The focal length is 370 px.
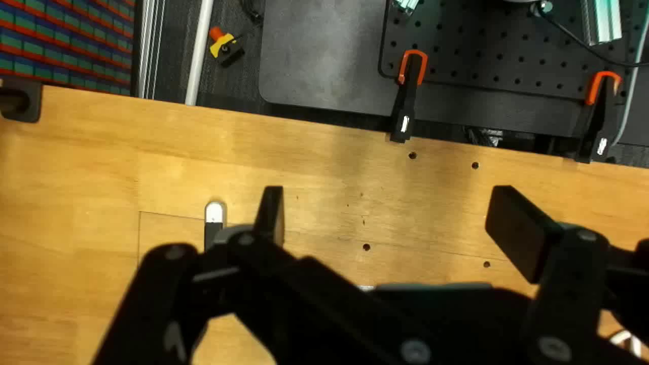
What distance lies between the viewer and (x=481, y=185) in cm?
48.2

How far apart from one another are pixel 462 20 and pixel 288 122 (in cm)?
24.4

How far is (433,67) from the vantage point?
0.453 metres

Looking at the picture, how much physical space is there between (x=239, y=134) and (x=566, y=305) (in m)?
0.445

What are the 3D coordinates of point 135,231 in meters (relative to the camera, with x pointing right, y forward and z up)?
(-0.256, 0.501, -0.064)

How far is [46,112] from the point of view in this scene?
0.488m

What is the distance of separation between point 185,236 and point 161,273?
431 millimetres

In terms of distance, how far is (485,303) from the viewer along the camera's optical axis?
0.089 m

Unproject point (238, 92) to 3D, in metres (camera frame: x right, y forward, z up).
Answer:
(-0.248, 1.055, 0.261)

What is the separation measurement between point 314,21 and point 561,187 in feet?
1.242

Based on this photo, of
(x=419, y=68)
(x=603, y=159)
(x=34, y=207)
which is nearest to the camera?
(x=419, y=68)

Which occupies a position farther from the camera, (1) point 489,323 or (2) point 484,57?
(2) point 484,57

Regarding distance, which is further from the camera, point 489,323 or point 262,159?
point 262,159

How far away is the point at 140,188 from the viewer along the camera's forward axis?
0.494 m

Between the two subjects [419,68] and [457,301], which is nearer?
[457,301]

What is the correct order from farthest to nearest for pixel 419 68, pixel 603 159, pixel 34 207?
pixel 34 207
pixel 603 159
pixel 419 68

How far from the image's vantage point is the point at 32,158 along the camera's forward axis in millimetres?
496

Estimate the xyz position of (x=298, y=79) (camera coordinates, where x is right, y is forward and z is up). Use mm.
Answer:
(-35, 470, 132)

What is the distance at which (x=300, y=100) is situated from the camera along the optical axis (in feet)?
1.547

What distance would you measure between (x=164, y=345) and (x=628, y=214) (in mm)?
583

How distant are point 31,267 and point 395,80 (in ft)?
1.810

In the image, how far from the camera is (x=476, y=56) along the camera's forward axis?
450mm

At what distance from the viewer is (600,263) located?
95 millimetres
